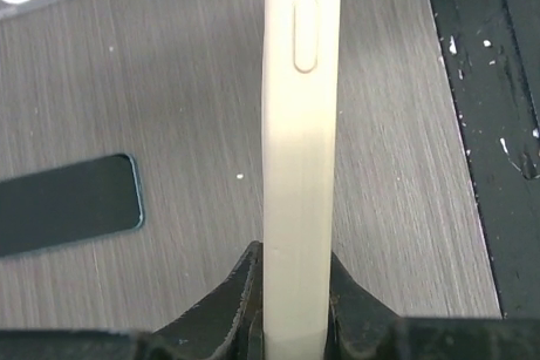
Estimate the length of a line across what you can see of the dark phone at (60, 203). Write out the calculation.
Real size ≈ 6.8 cm
Opposite edges: (53, 169), (69, 242)
Size in pixels = √((69 − 53)² + (242 − 169)²) = 75 px
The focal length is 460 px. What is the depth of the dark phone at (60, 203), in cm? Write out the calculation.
Depth = focal length × real size ÷ size in pixels = 460 × 6.8 ÷ 75 = 41.7 cm
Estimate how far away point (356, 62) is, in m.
0.396
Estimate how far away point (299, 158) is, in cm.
7.5
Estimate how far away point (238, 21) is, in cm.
41.1
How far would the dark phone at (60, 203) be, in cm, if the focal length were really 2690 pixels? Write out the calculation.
Depth = focal length × real size ÷ size in pixels = 2690 × 6.8 ÷ 75 = 243.9 cm
